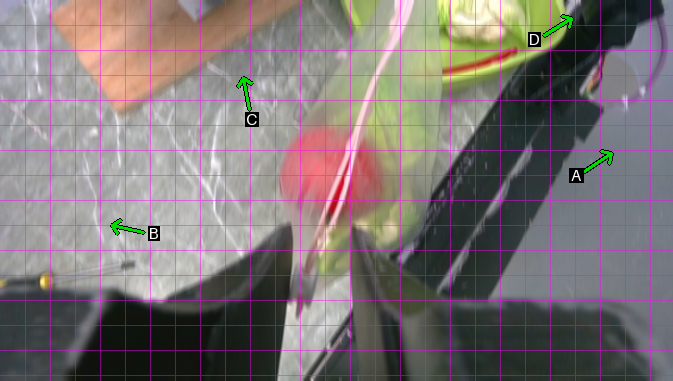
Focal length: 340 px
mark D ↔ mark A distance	203 millimeters
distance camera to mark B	443 millimeters
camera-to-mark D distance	489 millimeters
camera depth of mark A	469 millimeters
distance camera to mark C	507 millimeters
